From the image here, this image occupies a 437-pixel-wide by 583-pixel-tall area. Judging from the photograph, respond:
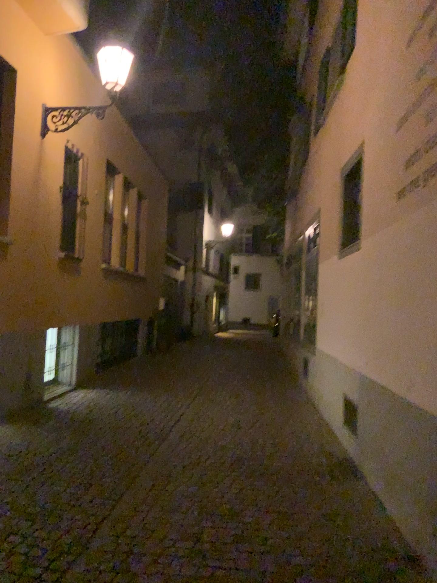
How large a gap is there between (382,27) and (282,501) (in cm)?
419

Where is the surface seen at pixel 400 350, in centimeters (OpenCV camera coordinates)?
(131, 47, 348)

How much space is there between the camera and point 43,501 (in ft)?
11.7

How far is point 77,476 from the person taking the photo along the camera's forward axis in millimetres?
4078

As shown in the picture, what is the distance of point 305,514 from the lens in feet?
11.4

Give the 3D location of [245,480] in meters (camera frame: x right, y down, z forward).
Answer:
(0.24, 1.65, 4.11)

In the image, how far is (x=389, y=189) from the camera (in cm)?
391

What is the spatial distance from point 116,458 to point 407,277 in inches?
120

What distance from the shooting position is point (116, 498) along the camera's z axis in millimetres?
3703

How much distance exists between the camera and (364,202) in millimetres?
4758

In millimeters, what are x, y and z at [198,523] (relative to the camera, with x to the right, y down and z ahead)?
(-134, 1637, 3330)

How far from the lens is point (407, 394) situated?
3.27m

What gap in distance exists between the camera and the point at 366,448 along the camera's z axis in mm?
4223

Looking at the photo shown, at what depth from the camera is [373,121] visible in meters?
4.57
